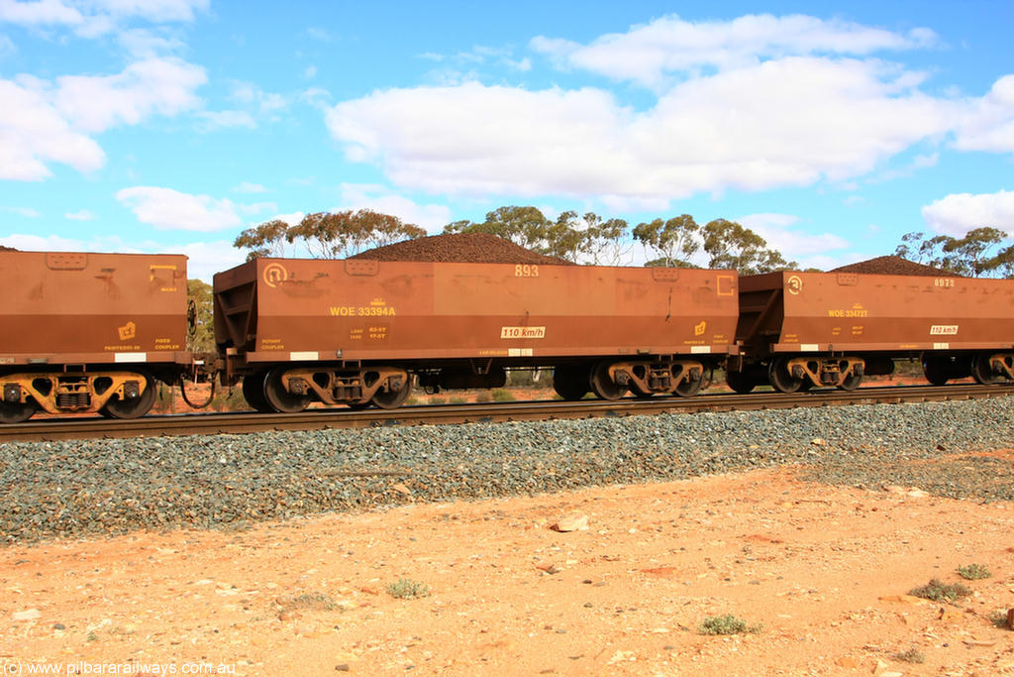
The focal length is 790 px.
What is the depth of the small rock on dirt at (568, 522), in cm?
698.4
